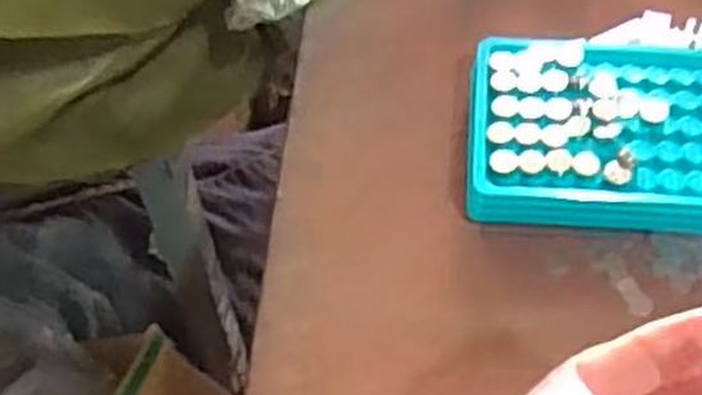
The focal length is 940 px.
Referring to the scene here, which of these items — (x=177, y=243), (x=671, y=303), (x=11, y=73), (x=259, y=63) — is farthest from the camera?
(x=177, y=243)

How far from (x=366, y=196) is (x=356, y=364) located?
8.4cm

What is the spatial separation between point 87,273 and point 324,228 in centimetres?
51.3

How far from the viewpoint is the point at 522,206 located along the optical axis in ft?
1.277

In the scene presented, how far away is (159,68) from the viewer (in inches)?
22.28

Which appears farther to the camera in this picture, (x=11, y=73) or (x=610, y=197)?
(x=11, y=73)

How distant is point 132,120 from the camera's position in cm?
58.7

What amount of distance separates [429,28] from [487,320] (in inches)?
6.99

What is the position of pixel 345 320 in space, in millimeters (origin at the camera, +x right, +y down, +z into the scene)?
(-2, 49, 377)

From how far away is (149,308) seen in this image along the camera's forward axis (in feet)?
2.971

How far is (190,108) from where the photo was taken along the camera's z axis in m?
0.599

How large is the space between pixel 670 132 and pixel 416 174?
113 mm

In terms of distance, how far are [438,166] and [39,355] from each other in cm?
39.3

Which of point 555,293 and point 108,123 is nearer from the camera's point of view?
point 555,293

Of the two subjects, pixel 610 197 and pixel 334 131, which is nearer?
pixel 610 197

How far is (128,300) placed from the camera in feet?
2.941

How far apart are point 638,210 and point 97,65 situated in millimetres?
318

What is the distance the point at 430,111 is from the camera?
17.74 inches

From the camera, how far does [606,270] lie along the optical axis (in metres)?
0.385

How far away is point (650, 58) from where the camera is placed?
0.433 metres

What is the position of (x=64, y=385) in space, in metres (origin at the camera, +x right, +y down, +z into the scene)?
(-0.187, 0.123, 0.630)

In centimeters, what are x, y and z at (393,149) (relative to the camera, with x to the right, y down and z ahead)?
(2.0, -2.2, 43.5)

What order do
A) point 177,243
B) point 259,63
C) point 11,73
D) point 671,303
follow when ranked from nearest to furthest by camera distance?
point 671,303, point 11,73, point 259,63, point 177,243
